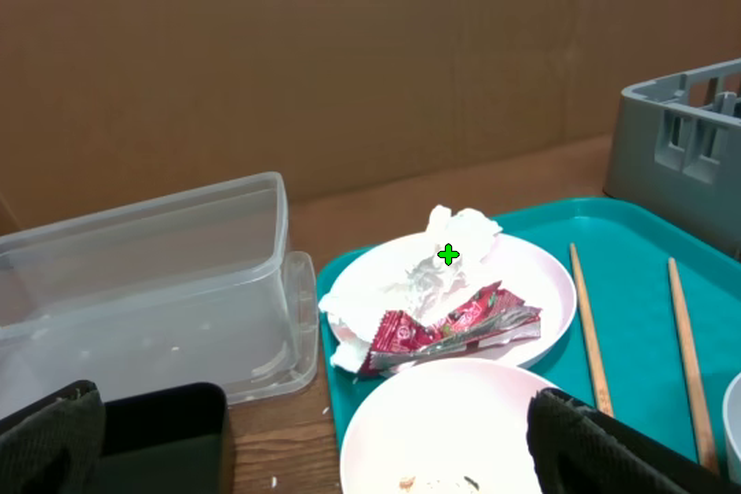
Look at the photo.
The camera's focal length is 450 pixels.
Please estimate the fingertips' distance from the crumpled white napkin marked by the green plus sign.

It's 27.8 centimeters.

